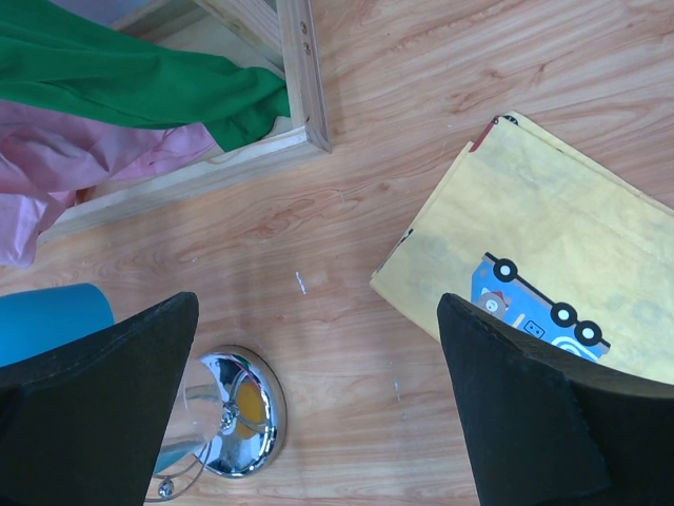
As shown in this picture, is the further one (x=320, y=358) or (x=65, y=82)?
(x=320, y=358)

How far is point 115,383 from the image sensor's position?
9.5 centimetres

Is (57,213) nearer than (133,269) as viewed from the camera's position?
Yes

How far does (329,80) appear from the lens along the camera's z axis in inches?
17.45

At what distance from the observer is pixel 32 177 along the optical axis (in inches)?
15.86

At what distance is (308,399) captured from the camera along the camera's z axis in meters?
0.44

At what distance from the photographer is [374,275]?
400 millimetres

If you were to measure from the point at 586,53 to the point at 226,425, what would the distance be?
49.8 cm

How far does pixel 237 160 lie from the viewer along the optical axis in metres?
0.43

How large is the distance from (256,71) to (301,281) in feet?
0.73

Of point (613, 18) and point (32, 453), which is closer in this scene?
point (32, 453)

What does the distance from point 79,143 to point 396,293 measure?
15.30 inches

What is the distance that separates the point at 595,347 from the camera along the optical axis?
314 mm

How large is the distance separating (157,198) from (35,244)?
142 mm

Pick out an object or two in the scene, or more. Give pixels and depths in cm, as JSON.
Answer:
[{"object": "yellow board", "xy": [537, 253], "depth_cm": 33.7}]

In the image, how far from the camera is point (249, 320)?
1.564ft

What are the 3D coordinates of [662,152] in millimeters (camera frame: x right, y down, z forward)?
(255, -76, 314)

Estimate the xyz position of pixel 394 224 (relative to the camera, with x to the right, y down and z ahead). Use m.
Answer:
(0.060, -0.026, 0.405)
